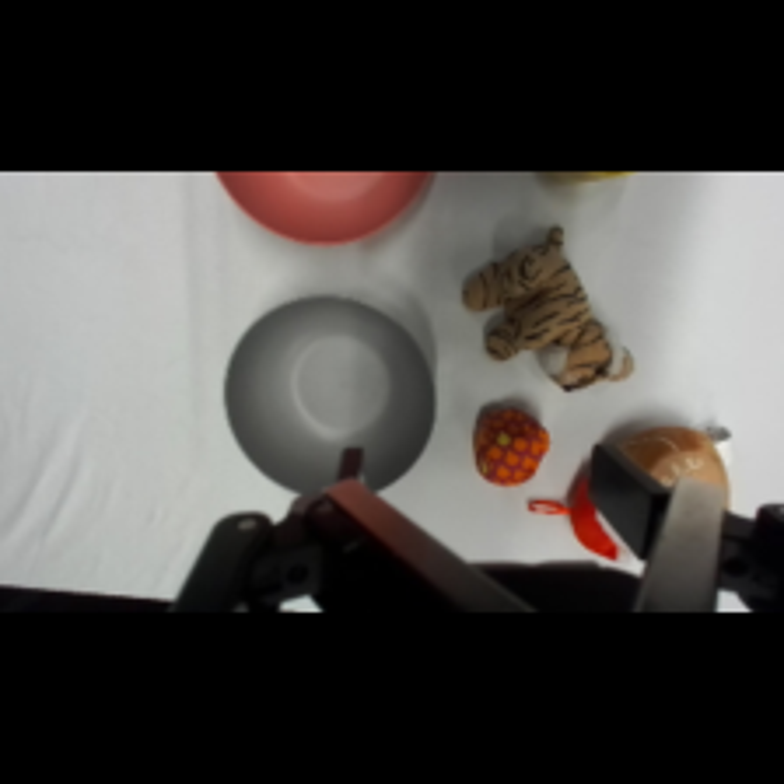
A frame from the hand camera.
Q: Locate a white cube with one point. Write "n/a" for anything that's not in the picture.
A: n/a
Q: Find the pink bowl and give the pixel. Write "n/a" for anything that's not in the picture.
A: [323, 197]
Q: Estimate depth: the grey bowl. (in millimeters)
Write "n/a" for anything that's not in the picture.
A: 409
